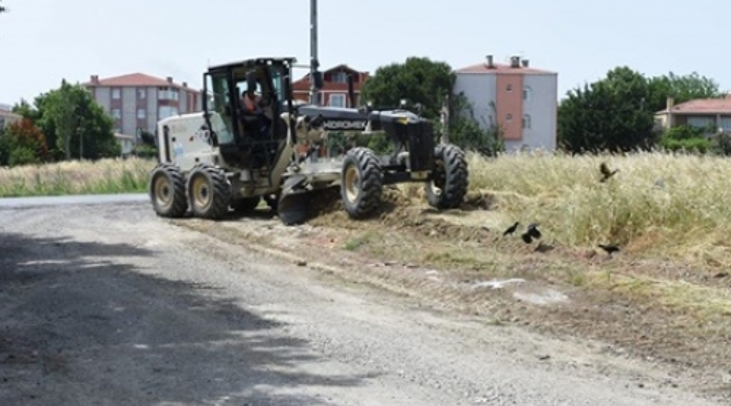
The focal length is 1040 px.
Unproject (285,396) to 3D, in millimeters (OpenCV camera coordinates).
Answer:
(-515, 1242, 6718)

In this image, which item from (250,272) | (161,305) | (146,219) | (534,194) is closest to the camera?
(161,305)

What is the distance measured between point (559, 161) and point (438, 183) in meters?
3.06

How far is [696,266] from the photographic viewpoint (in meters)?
11.2

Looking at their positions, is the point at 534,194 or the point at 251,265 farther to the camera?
the point at 534,194

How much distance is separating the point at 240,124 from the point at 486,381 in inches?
514

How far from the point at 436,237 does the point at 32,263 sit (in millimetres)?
5539

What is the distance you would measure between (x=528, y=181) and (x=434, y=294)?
23.2ft

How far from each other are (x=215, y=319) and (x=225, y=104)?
10484 mm

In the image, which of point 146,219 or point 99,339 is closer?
point 99,339

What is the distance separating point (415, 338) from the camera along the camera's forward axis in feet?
28.9

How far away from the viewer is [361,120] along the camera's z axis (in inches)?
709

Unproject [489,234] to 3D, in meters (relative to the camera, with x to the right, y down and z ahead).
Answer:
(1.69, 0.43, 14.16)

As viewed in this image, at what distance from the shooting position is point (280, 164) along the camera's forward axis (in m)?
19.1

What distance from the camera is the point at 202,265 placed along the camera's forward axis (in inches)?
541

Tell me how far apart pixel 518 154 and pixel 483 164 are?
1.44 meters

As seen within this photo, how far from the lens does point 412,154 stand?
16799 mm

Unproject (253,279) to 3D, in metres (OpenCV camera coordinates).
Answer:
(-1.33, 0.91, 12.42)

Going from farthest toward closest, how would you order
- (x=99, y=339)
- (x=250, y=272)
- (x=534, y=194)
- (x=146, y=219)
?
1. (x=146, y=219)
2. (x=534, y=194)
3. (x=250, y=272)
4. (x=99, y=339)

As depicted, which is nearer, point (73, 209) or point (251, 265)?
point (251, 265)

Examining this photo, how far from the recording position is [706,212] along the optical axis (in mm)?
12415

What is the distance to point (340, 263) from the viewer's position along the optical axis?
13722 mm

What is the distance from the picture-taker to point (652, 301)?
975 centimetres
